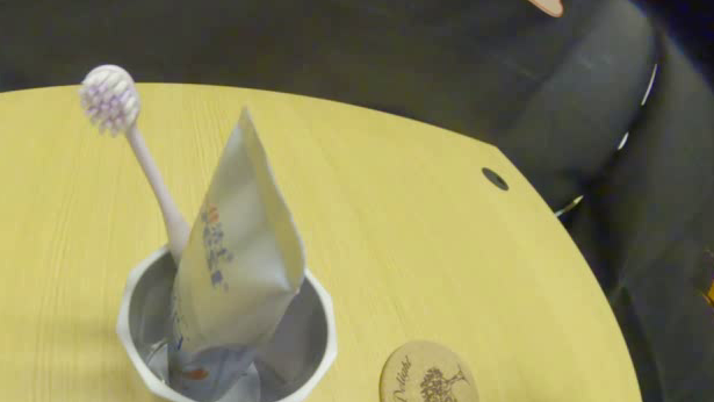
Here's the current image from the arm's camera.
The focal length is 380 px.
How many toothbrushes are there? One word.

One

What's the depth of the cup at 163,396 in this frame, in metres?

about 0.089 m

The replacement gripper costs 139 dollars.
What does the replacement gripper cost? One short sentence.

The replacement gripper costs 139 dollars.

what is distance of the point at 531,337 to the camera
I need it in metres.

about 0.374 m

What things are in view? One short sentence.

A toothbrush and a tube in a cup, and a round coaster, are on a wooden table.

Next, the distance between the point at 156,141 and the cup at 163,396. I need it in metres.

about 0.332 m

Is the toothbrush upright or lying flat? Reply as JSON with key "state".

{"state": "upright"}

